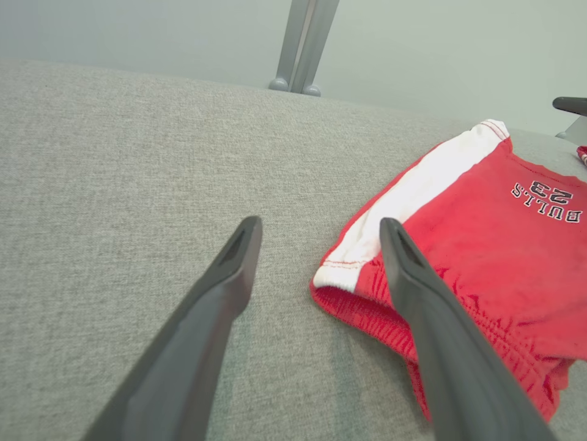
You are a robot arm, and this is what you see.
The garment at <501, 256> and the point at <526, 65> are 78.5 centimeters apart.
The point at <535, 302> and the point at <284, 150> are 18.4 centimeters apart.
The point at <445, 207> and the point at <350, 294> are 10.7 centimeters apart.
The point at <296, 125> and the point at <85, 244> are 18.2 centimeters apart.
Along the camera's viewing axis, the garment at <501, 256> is 17.8 centimeters out.
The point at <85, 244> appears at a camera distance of 14.6 centimeters.
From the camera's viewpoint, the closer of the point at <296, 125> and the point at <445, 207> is the point at <445, 207>.
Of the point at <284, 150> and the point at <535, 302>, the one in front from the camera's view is the point at <535, 302>.
